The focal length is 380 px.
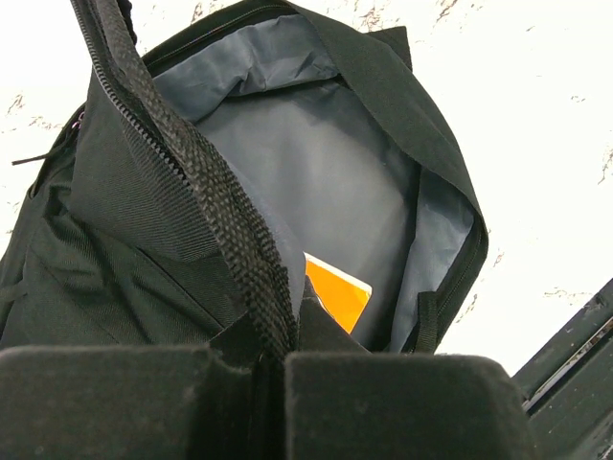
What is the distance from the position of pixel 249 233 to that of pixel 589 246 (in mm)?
329

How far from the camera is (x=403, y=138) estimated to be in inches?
9.87

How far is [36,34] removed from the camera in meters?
0.332

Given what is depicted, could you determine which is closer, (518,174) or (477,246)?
(477,246)

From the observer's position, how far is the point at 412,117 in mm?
252

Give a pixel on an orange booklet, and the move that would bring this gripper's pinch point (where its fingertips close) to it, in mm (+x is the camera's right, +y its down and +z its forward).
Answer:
[337,292], offset (24, 18, 87)

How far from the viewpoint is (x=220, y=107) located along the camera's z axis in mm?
302

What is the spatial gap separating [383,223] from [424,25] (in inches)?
6.69

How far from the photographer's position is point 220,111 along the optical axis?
0.302m

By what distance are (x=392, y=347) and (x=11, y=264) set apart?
0.965 feet

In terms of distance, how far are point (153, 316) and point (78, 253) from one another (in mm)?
70

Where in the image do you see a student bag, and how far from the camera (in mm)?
(105, 278), 260 mm

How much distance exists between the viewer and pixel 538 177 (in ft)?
1.012

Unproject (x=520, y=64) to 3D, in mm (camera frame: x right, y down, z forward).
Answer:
(174, -140, 305)

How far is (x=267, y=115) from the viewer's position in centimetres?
30.2

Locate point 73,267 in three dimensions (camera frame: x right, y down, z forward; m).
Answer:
(-0.164, 0.023, 0.258)

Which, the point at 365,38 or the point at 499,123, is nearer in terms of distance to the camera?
the point at 365,38

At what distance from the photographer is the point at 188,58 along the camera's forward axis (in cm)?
26.2

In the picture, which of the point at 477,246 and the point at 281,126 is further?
the point at 281,126
